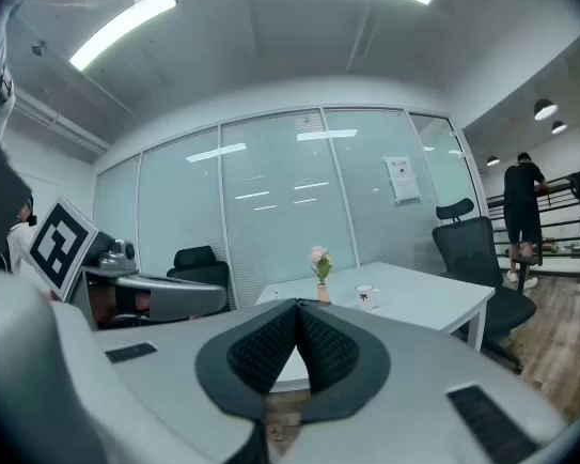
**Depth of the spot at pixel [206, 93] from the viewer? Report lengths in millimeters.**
It's 1513 mm away.

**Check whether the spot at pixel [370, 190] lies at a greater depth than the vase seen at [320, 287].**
yes

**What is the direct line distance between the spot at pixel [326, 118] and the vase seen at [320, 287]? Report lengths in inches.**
It's about 64.7 in.

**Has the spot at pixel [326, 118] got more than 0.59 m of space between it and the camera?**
yes

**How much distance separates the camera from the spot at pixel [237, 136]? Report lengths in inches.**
That's 57.1 in.

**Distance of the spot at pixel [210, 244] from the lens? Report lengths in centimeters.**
Depth: 142.5 cm.

